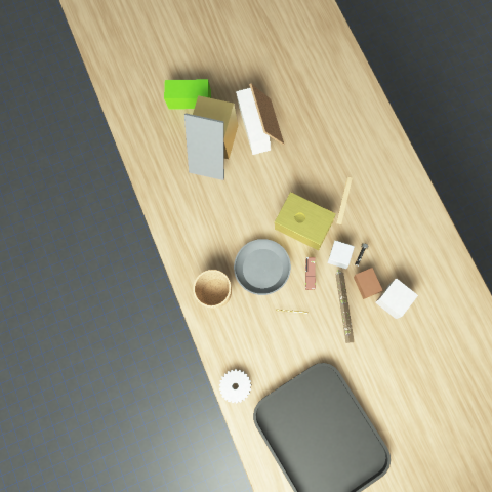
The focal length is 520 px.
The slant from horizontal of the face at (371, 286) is 0 degrees.
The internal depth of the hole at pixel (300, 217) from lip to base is 0.9cm.
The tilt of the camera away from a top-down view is 13 degrees.
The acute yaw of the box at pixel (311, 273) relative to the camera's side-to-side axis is 89 degrees.
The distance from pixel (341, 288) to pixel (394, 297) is 9.6cm.
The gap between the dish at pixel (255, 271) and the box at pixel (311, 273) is 2.9cm.
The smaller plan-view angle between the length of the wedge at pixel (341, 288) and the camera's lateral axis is 84 degrees.
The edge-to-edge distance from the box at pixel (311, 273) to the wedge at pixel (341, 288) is 4.0cm.
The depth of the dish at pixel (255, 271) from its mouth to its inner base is 1.8cm.
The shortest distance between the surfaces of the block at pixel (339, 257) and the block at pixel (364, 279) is 2.1cm.
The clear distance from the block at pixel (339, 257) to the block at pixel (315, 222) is 2.0cm.
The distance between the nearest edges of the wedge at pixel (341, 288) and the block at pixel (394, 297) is 5.1cm.
